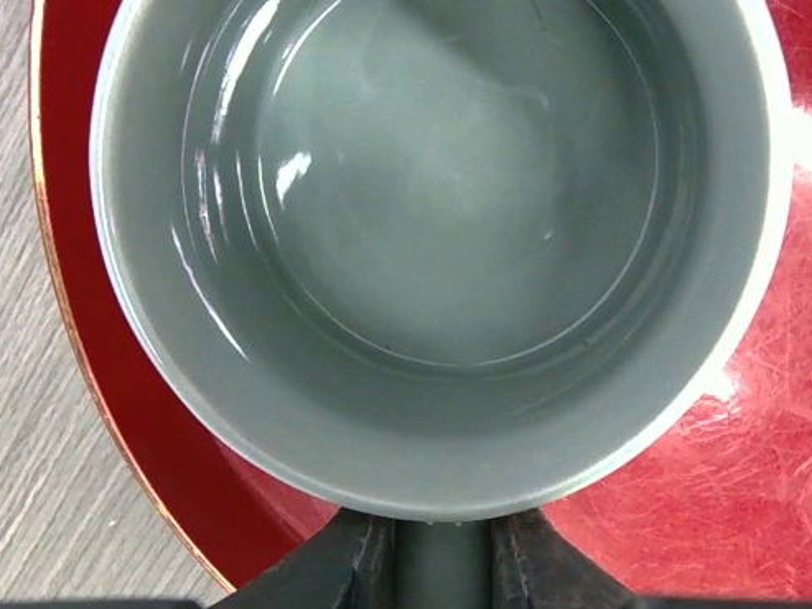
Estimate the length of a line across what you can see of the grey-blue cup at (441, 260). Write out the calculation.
Actual size ≈ 9.2 cm
Edge pixels: (106, 260), (774, 260)
Size in the image = 774 - 106 = 668 px
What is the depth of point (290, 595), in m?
0.081
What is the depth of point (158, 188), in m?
0.106
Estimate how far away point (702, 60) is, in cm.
9.3
